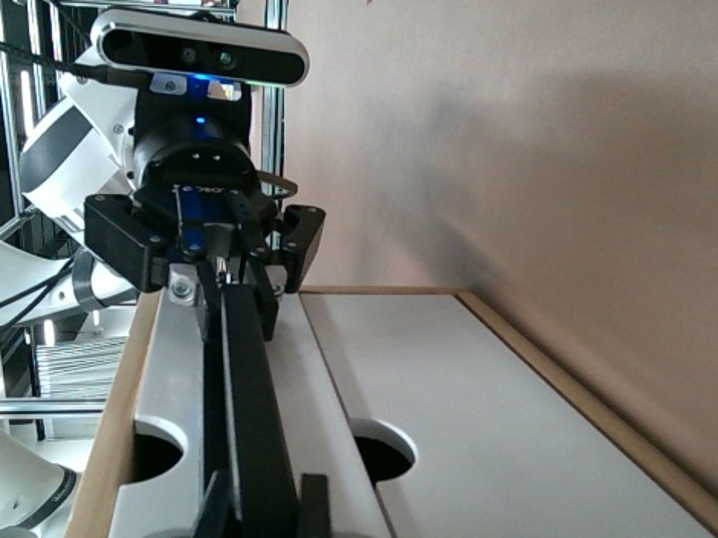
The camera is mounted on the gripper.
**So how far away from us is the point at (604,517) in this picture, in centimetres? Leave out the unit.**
18

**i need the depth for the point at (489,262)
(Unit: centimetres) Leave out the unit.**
37

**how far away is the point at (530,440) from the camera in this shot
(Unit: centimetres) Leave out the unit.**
22

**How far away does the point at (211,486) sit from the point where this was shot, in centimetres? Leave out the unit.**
14

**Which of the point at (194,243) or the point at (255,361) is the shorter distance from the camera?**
point at (255,361)

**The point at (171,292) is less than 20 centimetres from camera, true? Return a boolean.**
false

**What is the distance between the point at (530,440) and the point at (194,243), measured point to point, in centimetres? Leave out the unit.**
16

